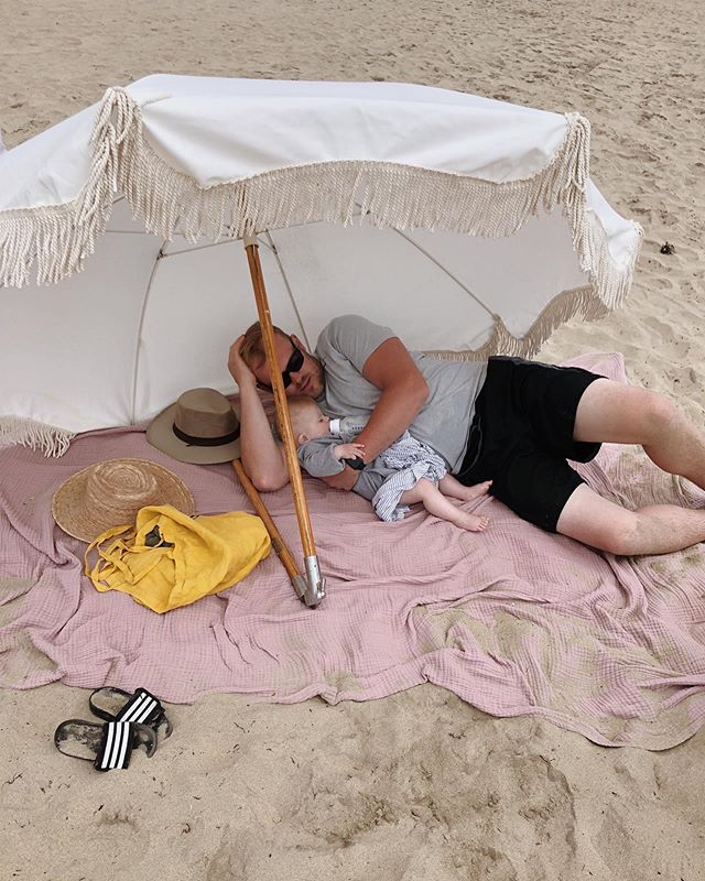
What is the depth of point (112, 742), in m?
2.322
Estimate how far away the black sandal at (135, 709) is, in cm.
243.0
